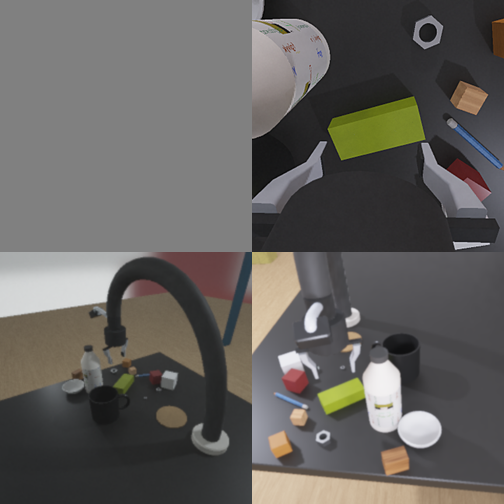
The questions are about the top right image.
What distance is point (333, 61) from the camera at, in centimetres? 24.3
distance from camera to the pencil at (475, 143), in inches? 10.7
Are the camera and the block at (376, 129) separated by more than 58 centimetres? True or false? False
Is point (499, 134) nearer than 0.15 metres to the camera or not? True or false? False
